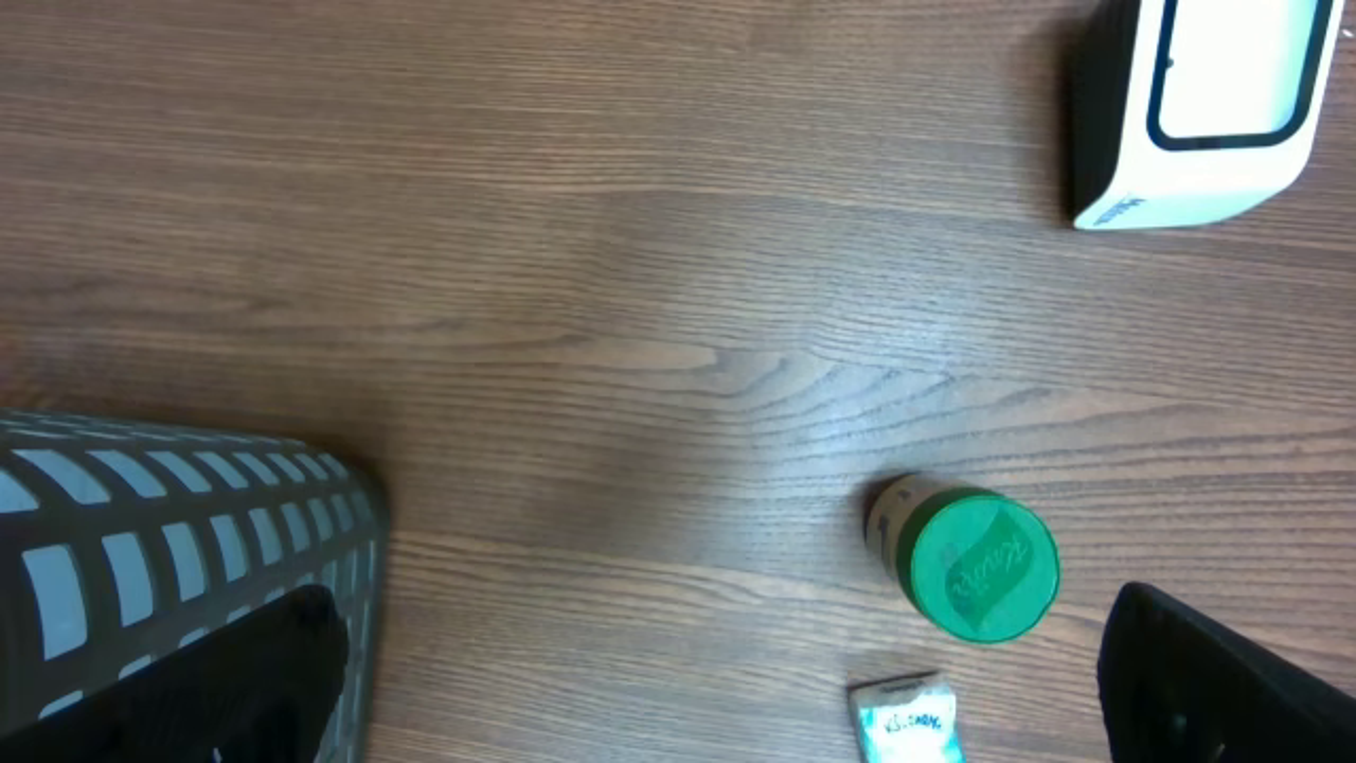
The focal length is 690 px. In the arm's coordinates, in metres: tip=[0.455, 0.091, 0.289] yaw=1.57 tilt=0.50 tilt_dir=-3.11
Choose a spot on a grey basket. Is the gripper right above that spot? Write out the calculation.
Grey basket: at (172, 522)
Going straight down, the gripper lands at: (685, 466)
Error right in the image ~ -0.150 m
Error up in the image ~ -0.005 m
Image right, in the arm's axes = (cos(yaw), sin(yaw)) = (cos(1.57), sin(1.57)) = (0.001, 1.000)
Image up, in the arm's axes = (-sin(yaw), cos(yaw)) = (-1.000, 0.001)
Move = error right * image right + error up * image up = -0.150 * (0.001, 1.000) + (-0.005) * (-1.000, 0.001) = (0.005, -0.150) m
Target = tip + move = (0.455, 0.091) + (0.005, -0.150) = (0.460, -0.059) m
Length of the move = sqrt(0.005**2 + (-0.150)**2) = 0.150 m
Lined up (within 0.02 m)? 0.150 >= 0.02, so no
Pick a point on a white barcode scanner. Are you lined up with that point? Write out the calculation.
White barcode scanner: at (1198, 81)
Going straight down, the gripper lands at: (685, 466)
Error right in the image ~ 0.231 m
Error up in the image ~ 0.183 m
Image right, in the arm's axes = (cos(yaw), sin(yaw)) = (cos(1.57), sin(1.57)) = (0.001, 1.000)
Image up, in the arm's axes = (-sin(yaw), cos(yaw)) = (-1.000, 0.001)
Move = error right * image right + error up * image up = 0.231 * (0.001, 1.000) + 0.183 * (-1.000, 0.001) = (-0.183, 0.231) m
Target = tip + move = (0.455, 0.091) + (-0.183, 0.231) = (0.272, 0.322) m
Length of the move = sqrt((-0.183)**2 + 0.231**2) = 0.295 m
Lined up (within 0.02 m)? 0.295 >= 0.02, so no
